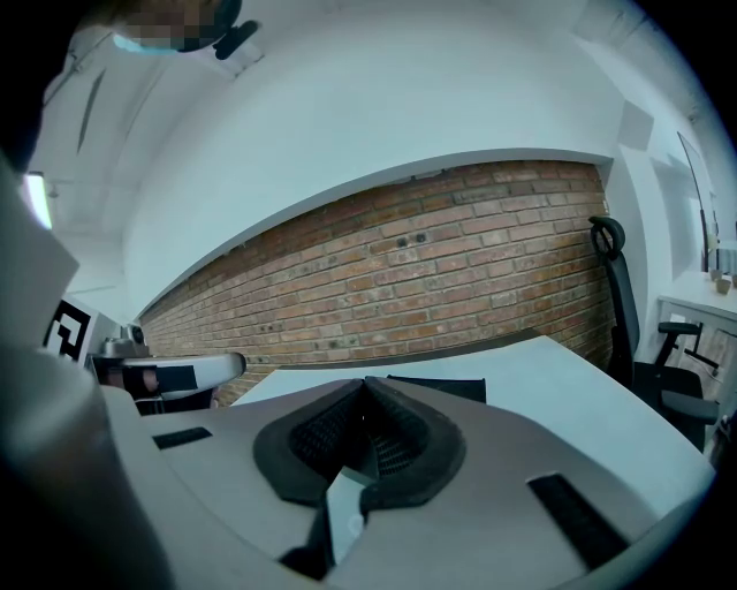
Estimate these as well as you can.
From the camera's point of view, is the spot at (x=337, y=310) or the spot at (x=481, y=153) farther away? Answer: spot at (x=337, y=310)
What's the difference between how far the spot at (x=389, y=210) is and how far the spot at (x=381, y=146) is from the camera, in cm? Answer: 15.6
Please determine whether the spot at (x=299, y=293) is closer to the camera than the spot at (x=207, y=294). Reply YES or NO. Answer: YES.
